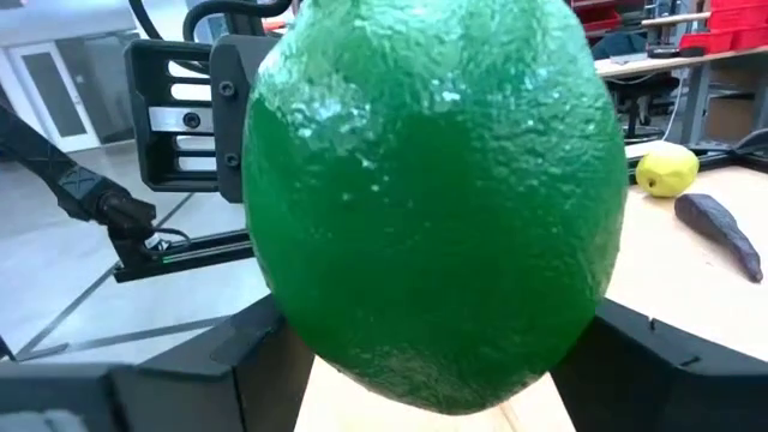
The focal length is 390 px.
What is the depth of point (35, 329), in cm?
195.5
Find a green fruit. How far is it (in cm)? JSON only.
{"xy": [436, 162], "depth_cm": 5.6}
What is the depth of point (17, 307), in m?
2.18
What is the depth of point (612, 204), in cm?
6.5
